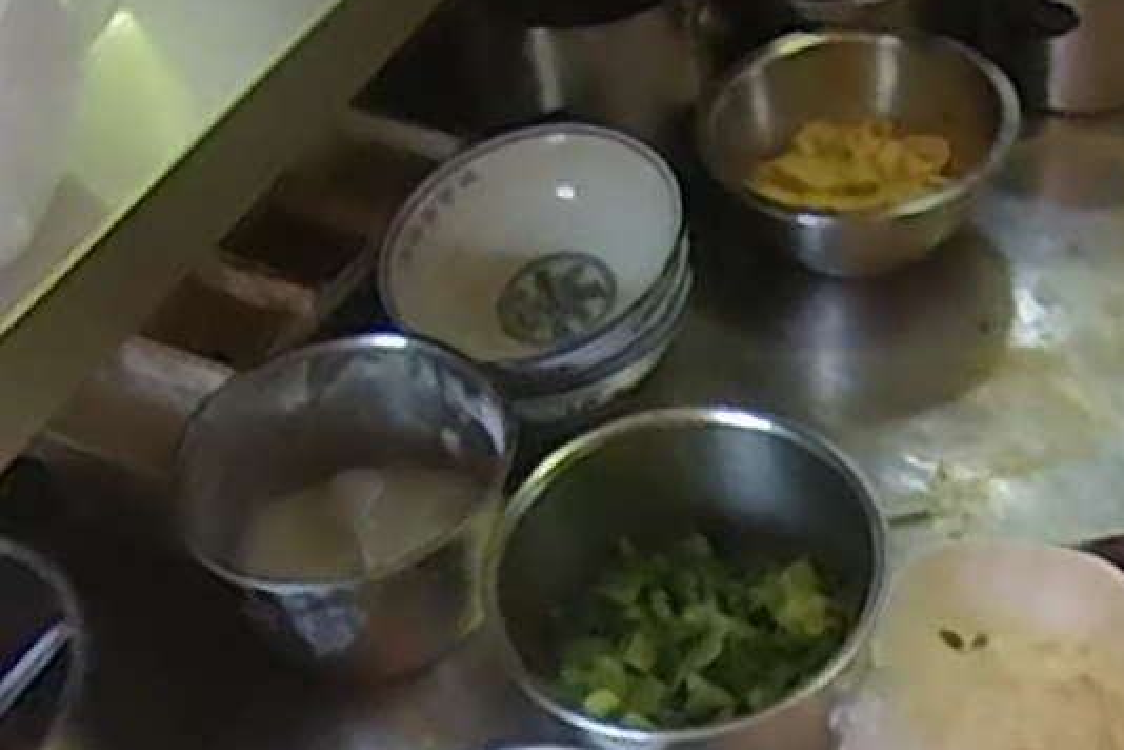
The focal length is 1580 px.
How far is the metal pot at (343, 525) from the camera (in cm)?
74.2
